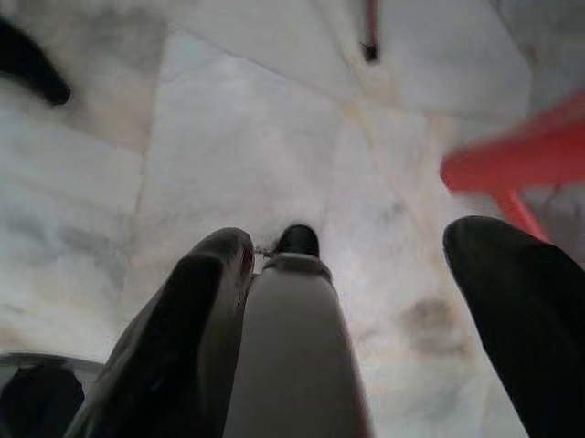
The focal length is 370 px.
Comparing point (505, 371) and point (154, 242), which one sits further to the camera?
point (154, 242)

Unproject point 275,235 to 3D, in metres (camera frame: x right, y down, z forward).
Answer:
(-0.030, 0.034, 0.636)

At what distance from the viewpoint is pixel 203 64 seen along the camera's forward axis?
2.102 ft

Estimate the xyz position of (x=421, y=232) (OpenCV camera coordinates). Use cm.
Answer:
(21.8, 2.8, 62.7)

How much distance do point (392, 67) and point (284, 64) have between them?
18.4cm

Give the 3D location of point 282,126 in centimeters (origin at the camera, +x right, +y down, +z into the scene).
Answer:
(-1.7, -15.4, 63.5)

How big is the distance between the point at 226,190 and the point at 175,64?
23.8cm

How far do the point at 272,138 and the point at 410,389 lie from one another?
491 mm

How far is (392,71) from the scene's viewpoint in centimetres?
62.7

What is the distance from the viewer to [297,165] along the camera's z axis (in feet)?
2.08

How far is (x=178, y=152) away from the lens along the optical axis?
25.25 inches

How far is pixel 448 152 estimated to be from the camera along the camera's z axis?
625mm

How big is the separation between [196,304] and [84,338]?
71.2 centimetres

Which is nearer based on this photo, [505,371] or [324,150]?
[505,371]

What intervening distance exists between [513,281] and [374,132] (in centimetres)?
58.7

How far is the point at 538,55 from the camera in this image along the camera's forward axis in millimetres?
624

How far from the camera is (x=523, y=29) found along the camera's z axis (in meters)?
0.62

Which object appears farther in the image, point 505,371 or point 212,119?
point 212,119

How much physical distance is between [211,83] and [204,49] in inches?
2.40

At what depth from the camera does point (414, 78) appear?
2.054 ft

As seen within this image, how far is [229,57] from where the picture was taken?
2.097ft
